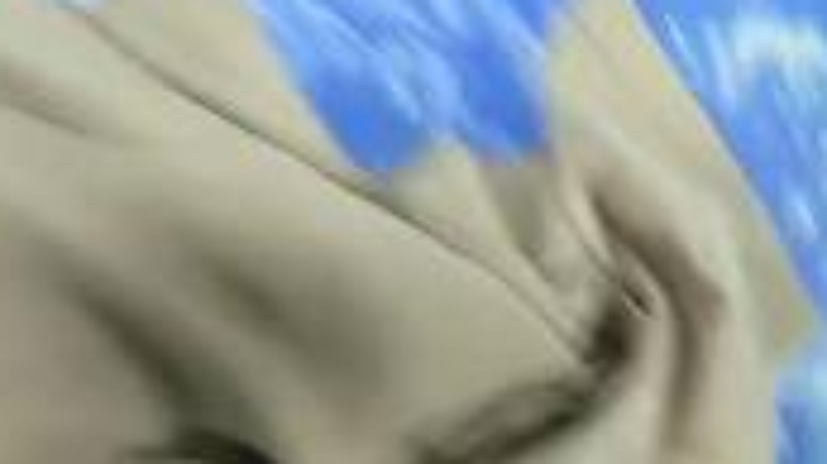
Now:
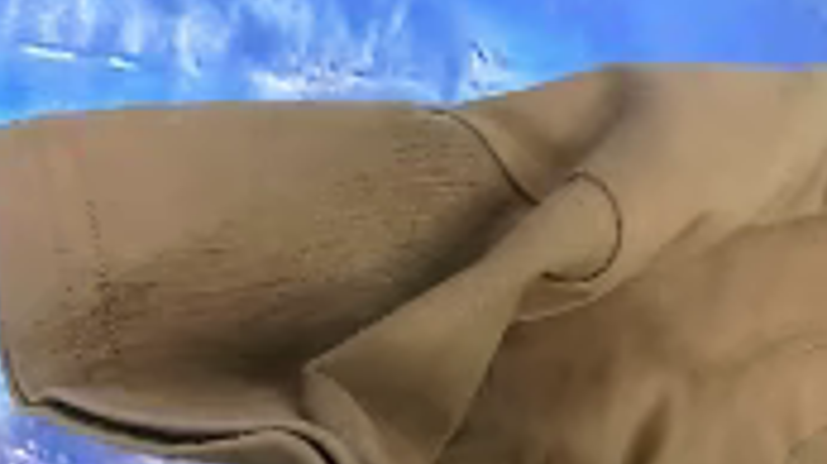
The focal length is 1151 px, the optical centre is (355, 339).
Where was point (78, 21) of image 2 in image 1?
out of view
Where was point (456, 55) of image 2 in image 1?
out of view
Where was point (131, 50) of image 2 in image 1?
out of view
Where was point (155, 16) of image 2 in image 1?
out of view
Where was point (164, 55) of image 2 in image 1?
out of view
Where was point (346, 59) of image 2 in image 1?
out of view
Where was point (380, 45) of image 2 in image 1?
out of view
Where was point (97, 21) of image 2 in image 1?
out of view
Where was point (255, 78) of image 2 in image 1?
out of view
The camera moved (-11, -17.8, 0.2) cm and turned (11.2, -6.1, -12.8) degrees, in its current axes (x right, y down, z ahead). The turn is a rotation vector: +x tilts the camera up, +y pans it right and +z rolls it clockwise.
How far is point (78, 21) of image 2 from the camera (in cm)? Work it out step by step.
In image 1: out of view, so can't triangulate
Depth ≈ 26.5 cm
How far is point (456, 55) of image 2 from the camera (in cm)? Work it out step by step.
In image 1: out of view, so can't triangulate
Depth ≈ 29.9 cm
